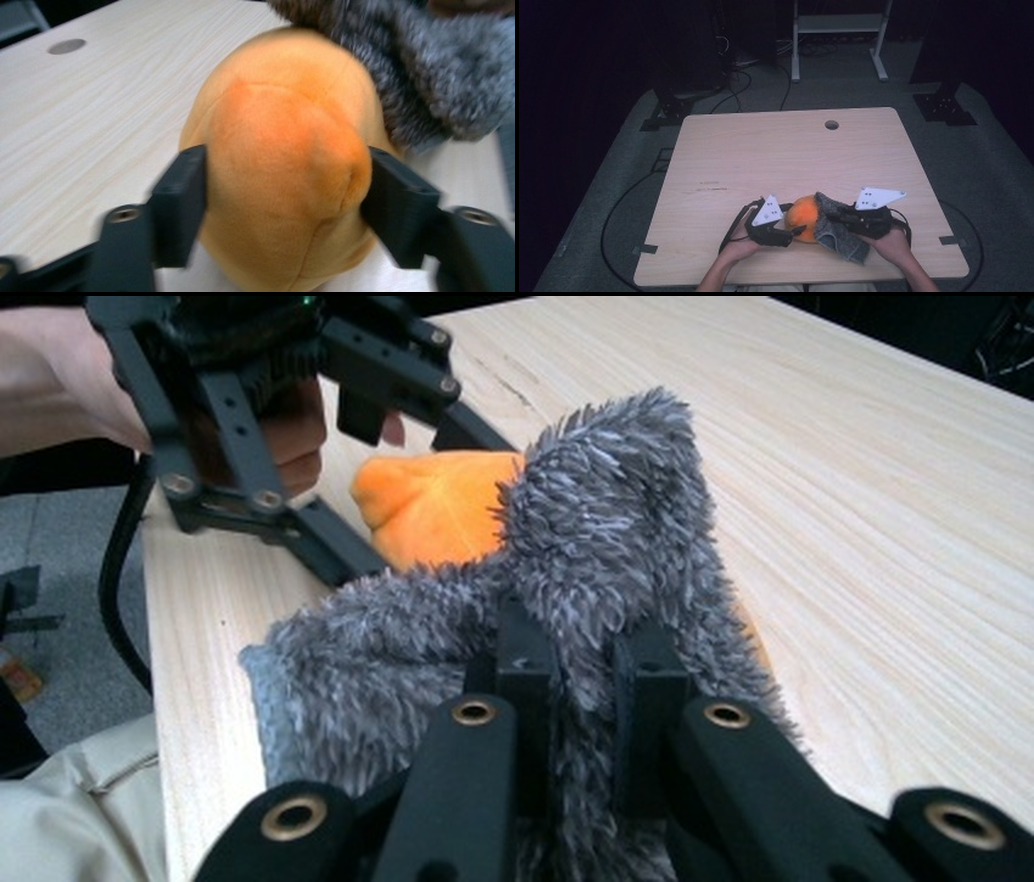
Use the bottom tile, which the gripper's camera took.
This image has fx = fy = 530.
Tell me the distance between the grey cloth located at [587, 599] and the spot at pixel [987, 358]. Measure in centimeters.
Looks like 176.4 cm.

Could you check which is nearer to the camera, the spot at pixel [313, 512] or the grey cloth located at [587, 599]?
Closer: the grey cloth located at [587, 599]

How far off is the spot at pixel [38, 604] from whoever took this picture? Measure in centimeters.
The depth is 120.6 cm.

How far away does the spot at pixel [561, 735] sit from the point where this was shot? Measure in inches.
About 3.2 in.

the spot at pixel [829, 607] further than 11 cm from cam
yes

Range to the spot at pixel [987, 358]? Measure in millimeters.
About 1300 mm from the camera.

